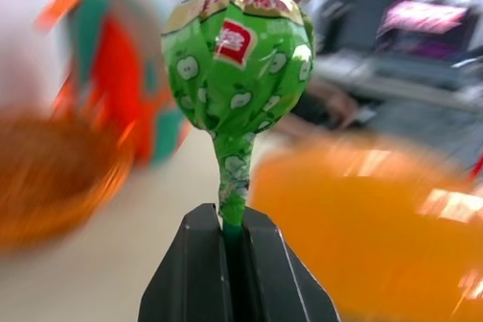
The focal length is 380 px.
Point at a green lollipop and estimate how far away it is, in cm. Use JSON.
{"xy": [238, 42], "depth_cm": 7.7}
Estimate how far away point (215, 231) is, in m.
0.077
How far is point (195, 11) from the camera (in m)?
0.083
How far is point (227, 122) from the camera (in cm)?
8.2
